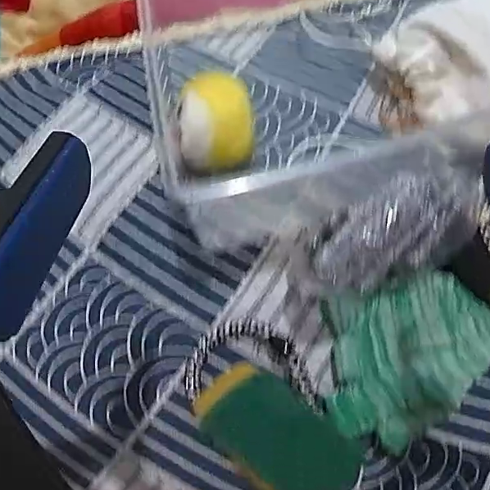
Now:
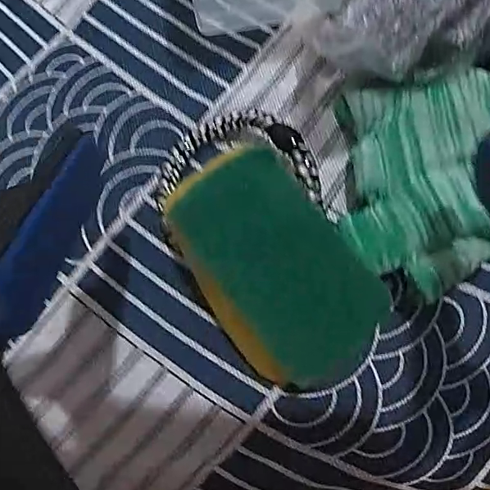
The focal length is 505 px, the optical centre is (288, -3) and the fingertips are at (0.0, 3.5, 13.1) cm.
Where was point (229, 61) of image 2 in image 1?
[229, 276]
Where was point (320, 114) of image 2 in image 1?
[308, 310]
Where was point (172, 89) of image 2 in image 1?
[185, 302]
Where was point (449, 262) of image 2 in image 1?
[410, 426]
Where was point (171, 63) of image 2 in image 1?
[182, 278]
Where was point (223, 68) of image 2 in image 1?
[225, 282]
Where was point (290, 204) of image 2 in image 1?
[287, 409]
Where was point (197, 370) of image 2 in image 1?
out of view
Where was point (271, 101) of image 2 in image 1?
[268, 305]
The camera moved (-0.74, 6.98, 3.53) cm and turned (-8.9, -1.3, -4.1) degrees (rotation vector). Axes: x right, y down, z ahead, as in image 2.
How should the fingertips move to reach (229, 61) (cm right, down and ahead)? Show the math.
In image 1: (229, 276)
Lens distortion: too large to triangulate
Depth by eye ≈ 19.7 cm
Right of the camera = (x - centre x) · depth / focal length = (229 - 288) · 19.7 / 505 = -2.3 cm
Down from the camera = (y - centre y) · depth / focal length = (61 - (-3)) · 19.7 / 505 = 2.5 cm
From the fingertips = (right, down, depth) - fingertips = (-2.3, 2.5, 19.7) - (0.0, 3.5, 13.1) = (-2.3, -1.0, 6.6) cm
Is that point where the fingertips would close? no
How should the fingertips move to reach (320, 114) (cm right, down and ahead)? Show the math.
In image 1: (308, 310)
Lens distortion: too large to triangulate
Depth by eye ≈ 18.5 cm
Right of the camera = (x - centre x) · depth / focal length = (320 - 288) · 18.5 / 505 = 1.2 cm
Down from the camera = (y - centre y) · depth / focal length = (114 - (-3)) · 18.5 / 505 = 4.3 cm
From the fingertips = (right, down, depth) - fingertips = (1.2, 4.3, 18.5) - (0.0, 3.5, 13.1) = (1.2, 0.8, 5.4) cm
Is that point where the fingertips would close? no
